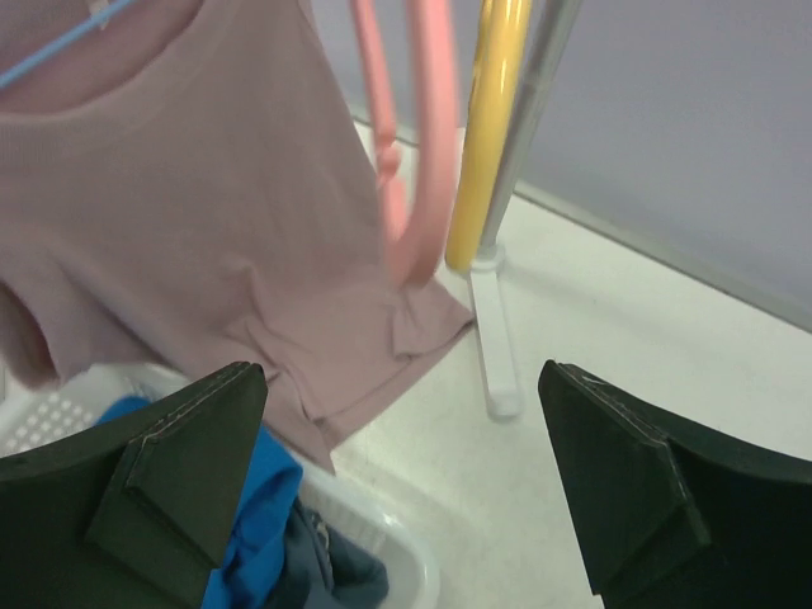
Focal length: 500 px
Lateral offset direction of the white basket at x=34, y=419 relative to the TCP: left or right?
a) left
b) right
a

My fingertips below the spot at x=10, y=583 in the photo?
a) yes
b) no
b

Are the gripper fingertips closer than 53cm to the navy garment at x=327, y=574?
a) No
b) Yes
b

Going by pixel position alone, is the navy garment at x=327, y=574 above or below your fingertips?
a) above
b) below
b

